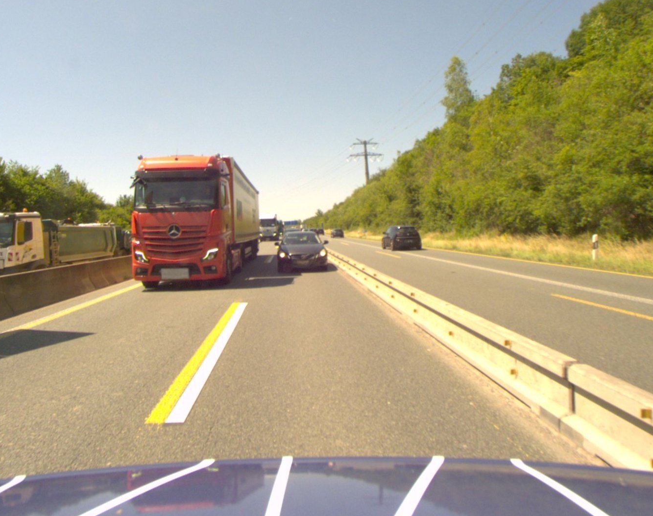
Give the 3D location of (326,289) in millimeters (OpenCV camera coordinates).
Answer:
(-87, 820, 11962)

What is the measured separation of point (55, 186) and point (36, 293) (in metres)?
55.9

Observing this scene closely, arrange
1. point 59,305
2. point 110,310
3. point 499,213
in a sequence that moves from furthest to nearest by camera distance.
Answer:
point 499,213, point 59,305, point 110,310

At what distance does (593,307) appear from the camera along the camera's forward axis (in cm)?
887

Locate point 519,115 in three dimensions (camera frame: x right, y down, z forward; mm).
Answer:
(14295, -10824, 34544)

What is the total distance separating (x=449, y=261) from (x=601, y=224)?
6542 millimetres

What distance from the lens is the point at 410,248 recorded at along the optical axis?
25.1m

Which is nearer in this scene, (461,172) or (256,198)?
(256,198)

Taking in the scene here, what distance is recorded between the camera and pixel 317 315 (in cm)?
854

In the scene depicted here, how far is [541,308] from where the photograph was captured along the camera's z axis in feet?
29.0

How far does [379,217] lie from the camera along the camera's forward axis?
6768 centimetres

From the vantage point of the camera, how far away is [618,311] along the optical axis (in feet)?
27.5

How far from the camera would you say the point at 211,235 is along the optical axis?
37.8 feet

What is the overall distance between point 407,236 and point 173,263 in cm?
1607

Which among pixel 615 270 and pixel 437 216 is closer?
pixel 615 270

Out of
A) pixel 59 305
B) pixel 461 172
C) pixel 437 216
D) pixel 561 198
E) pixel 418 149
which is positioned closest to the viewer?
pixel 59 305

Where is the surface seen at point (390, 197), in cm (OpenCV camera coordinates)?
(811, -816, 5993)

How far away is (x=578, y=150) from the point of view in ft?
79.1

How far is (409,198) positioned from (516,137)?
1190 cm

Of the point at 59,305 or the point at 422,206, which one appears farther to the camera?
the point at 422,206

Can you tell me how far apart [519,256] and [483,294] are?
10126 mm

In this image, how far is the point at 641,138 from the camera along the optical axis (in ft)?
54.7

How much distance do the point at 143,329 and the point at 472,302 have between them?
6.51m
